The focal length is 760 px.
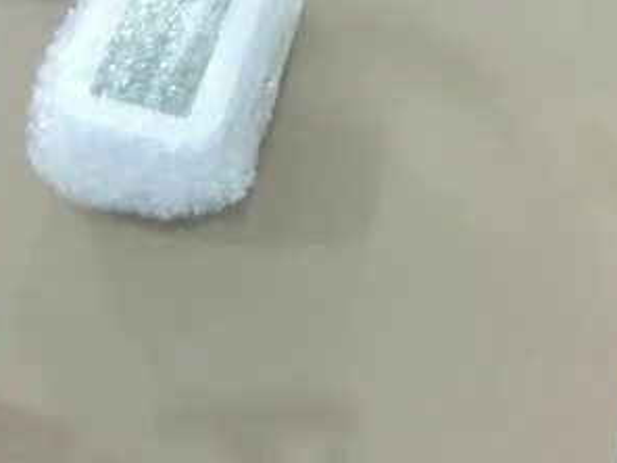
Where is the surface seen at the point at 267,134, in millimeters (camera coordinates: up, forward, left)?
(46, 356, 18)

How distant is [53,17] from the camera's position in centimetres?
37.0

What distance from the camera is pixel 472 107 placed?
0.364 metres

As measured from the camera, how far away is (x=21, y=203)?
342mm

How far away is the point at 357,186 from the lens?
350mm

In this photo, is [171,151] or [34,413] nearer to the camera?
[171,151]

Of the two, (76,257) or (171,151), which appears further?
(76,257)

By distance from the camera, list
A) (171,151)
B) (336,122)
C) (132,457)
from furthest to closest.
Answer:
1. (336,122)
2. (132,457)
3. (171,151)

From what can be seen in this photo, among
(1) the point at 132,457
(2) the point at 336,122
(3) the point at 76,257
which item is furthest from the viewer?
(2) the point at 336,122

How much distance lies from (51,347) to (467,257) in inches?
7.64

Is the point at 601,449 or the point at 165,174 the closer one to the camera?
the point at 165,174

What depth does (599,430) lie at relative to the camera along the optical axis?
32.5 centimetres

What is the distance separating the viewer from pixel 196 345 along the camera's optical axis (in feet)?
1.073

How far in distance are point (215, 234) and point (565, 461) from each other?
0.190 m

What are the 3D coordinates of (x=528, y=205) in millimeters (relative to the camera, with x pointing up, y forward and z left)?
(14, 352, -105)

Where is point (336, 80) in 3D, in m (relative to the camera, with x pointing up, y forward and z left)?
(0.073, 0.365, -0.015)

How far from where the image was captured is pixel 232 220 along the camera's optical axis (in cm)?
34.3

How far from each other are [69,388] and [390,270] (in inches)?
6.04

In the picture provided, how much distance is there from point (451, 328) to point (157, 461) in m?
0.143

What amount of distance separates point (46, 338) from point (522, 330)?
0.216 m

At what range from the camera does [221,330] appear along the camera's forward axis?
12.96 inches

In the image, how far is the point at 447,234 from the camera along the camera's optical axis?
34.6cm
